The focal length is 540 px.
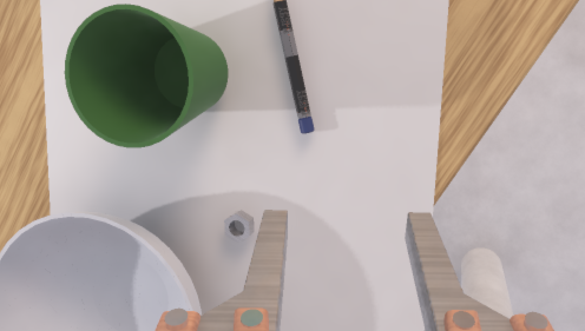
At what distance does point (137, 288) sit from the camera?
44.5cm

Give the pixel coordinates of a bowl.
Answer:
(81, 309)

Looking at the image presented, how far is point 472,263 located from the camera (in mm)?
1131

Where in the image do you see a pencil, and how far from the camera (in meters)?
(291, 59), 0.364 meters

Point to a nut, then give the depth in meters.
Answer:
(234, 231), 0.408 meters

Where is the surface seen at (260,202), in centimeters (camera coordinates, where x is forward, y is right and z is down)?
(40.3, -2.4, 2.7)

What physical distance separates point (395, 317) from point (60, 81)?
0.313 m

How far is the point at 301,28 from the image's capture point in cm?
36.7

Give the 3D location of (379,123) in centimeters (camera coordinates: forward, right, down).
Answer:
(36.5, 6.0, -2.9)

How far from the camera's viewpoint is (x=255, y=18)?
37.4 cm

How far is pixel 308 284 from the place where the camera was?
15.97 inches

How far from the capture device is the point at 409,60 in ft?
1.148

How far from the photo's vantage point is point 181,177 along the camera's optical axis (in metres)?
0.418

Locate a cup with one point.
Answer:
(140,74)

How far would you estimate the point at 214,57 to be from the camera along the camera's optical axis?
0.359m
